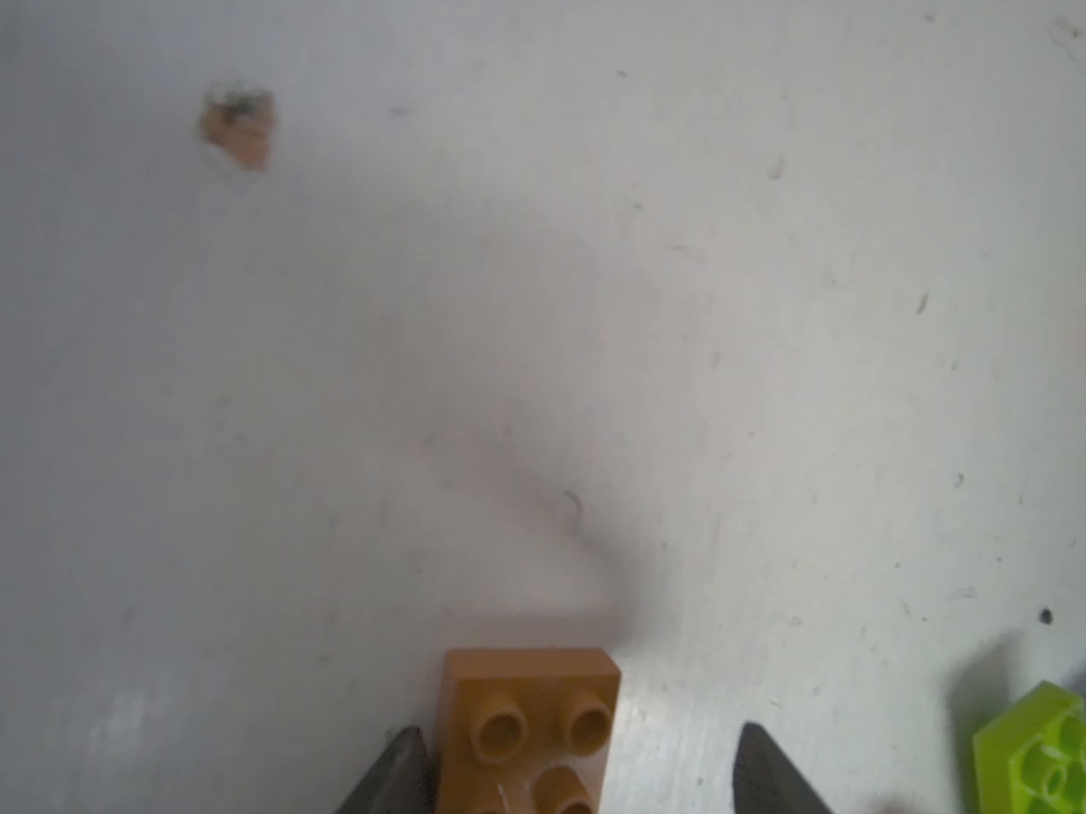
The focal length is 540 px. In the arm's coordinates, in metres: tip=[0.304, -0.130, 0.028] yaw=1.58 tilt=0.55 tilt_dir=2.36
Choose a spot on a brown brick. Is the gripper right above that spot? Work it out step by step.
Brown brick: pixel (529, 757)
Going straight down, the gripper lands at: (547, 732)
Offset right in the image ≈ -0.004 m
Offset up in the image ≈ -0.001 m
Image right, in the arm's axes = (cos(yaw), sin(yaw)) = (cos(1.58), sin(1.58)) = (-0.009, 1.000)
Image up, in the arm's axes = (-sin(yaw), cos(yaw)) = (-1.000, -0.009)
Move = offset right × image right + offset up × image up = -0.004 × (-0.009, 1.000) + (-0.001) × (-1.000, -0.009) = (0.001, -0.004) m
Goal = tip + move = (0.304, -0.130) + (0.001, -0.004) = (0.305, -0.134) m
Length of the move = √(0.001² + (-0.004)²) = 0.004 m
Lined up (within 0.02 m)? 0.004 < 0.02, so yes
